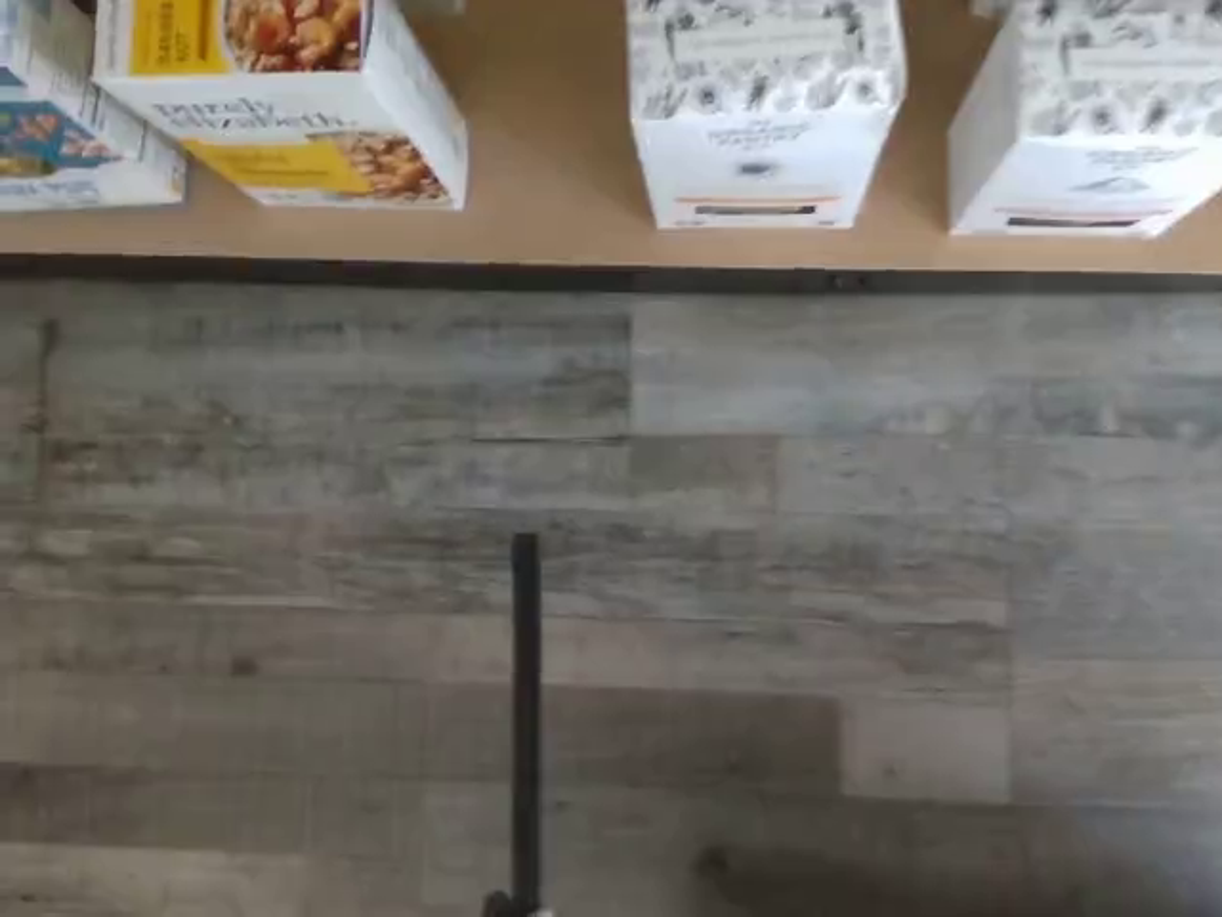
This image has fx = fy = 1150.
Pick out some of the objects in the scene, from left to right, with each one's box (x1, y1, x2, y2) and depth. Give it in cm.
yellow and white box: [0, 0, 185, 212], 64.1 cm
yellow and white box: [94, 0, 468, 210], 55.7 cm
white patterned box: [628, 0, 907, 227], 53.1 cm
white patterned box: [949, 0, 1222, 237], 51.7 cm

